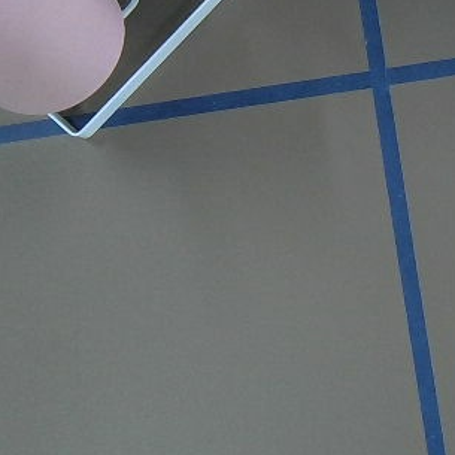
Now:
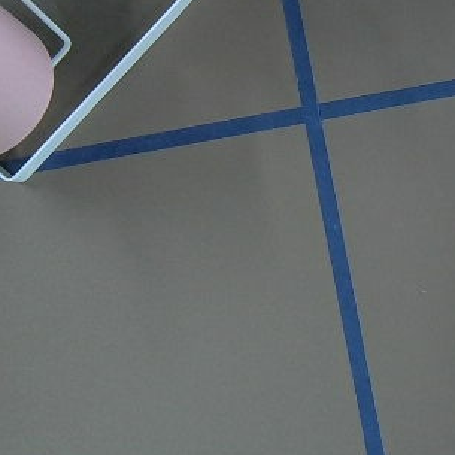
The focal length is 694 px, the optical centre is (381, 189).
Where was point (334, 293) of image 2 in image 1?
[396, 262]
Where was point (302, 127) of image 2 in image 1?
[369, 92]
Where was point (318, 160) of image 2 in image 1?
[384, 126]
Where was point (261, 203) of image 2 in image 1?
[325, 168]
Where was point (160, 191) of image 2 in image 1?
[223, 152]
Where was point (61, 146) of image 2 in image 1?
[127, 103]
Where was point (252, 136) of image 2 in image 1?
[318, 99]
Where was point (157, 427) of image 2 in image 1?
[214, 389]
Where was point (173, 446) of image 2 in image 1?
[229, 409]
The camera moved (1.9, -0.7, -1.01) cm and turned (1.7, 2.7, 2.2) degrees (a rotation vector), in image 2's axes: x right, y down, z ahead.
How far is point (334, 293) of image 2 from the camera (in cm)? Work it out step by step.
Match in image 1: (396, 262)
Lens distortion: small
Without the rotation = (396, 262) rotated by (-1.7, -2.7, -2.2) degrees = (366, 283)
Parallax in x = 366 - 334 = 32 px
Pixels from centre = 366 - 381 = -15 px
Depth = (focal length * move right - pixels from centre * move ahead) / parallax = (694 * 1.9 - (-15) * (-1.01)) / 32 = (1318.6 - 15.15) / 32 = 1303.45 / 32 = 40.7 cm
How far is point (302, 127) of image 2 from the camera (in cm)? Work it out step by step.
Match in image 1: (369, 92)
Lens distortion: small
Without the rotation = (369, 92) rotated by (-1.7, -2.7, -2.2) degrees = (333, 114)
Parallax in x = 333 - 302 = 31 px
Pixels from centre = 333 - 381 = -48 px
Depth = (focal length * move right - pixels from centre * move ahead) / parallax = (694 * 1.9 - (-48) * (-1.01)) / 31 = (1318.6 - 48.48) / 31 = 1270.12 / 31 = 41.0 cm
